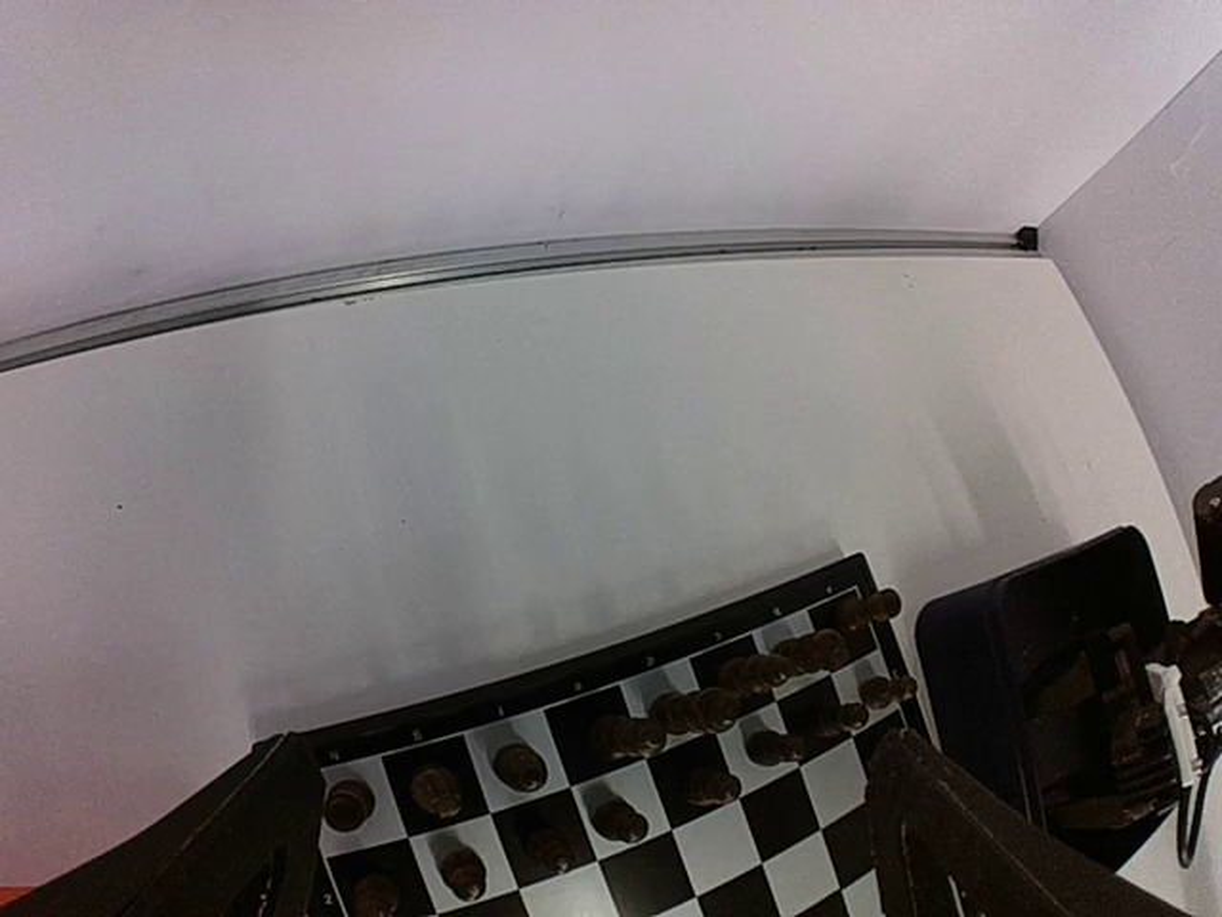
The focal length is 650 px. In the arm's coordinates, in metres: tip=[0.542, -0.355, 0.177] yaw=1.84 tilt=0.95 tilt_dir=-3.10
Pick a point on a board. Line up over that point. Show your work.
Board: pixel (787, 849)
Spot straight below the gripper: (471, 763)
Gap right in the image ≈ 0.132 m
Gap up in the image ≈ -0.041 m
Image right, in the arm's axes = (cos(yaw), sin(yaw)) = (cos(1.84), sin(1.84)) = (-0.266, 0.964)
Image up, in the arm's axes = (-sin(yaw), cos(yaw)) = (-0.964, -0.266)
Move = gap right * image right + gap up * image up = 0.132 * (-0.266, 0.964) + (-0.041) * (-0.964, -0.266) = (0.004, 0.138) m
Target = tip + move = (0.542, -0.355) + (0.004, 0.138) = (0.546, -0.217) m
Distance to move = sqrt(0.004^2 + 0.138^2) = 0.138 m
Lined up before the move (within 0.02 m)? 0.138 >= 0.02, so no
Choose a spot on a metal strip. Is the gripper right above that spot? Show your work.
Metal strip: pixel (363, 281)
Spot straight below the gripper: (471, 763)
Gap right in the image ≈ -0.073 m
Gap up in the image ≈ 0.225 m
Image right, in the arm's axes = (cos(yaw), sin(yaw)) = (cos(1.84), sin(1.84)) = (-0.266, 0.964)
Image up, in the arm's axes = (-sin(yaw), cos(yaw)) = (-0.964, -0.266)
Move = gap right * image right + gap up * image up = -0.073 * (-0.266, 0.964) + 0.225 * (-0.964, -0.266) = (-0.197, -0.130) m
Target = tip + move = (0.542, -0.355) + (-0.197, -0.130) = (0.345, -0.485) m
Distance to move = sqrt((-0.197)^2 + (-0.130)^2) = 0.236 m
Lined up (within 0.02 m)? 0.236 >= 0.02, so no
